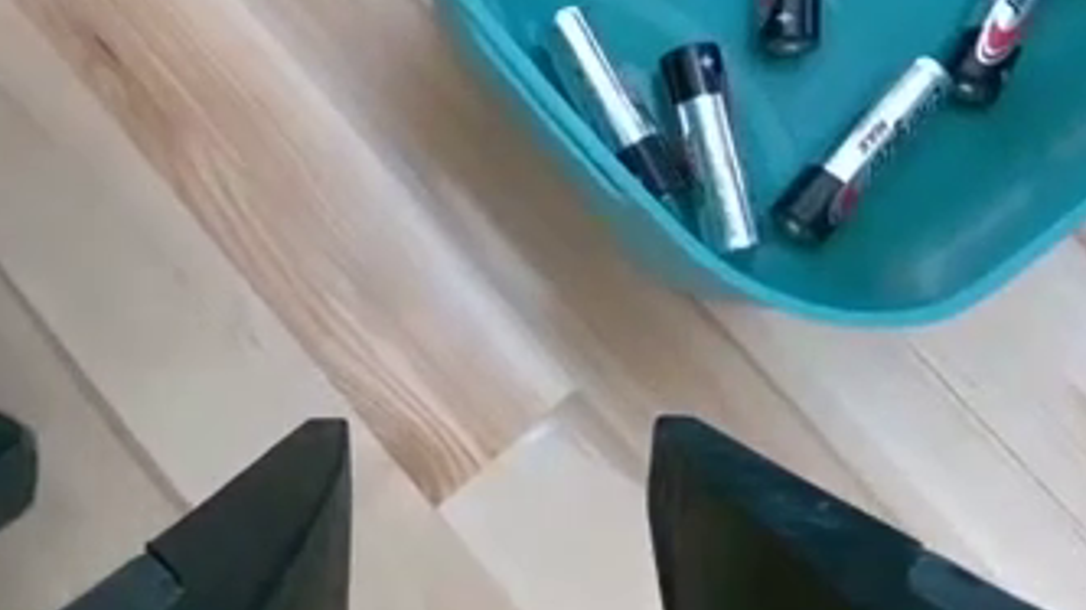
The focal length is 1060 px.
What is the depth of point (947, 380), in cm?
24.1
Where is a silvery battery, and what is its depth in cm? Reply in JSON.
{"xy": [595, 86], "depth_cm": 24.7}
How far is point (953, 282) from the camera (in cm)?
22.9
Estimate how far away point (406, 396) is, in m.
0.248
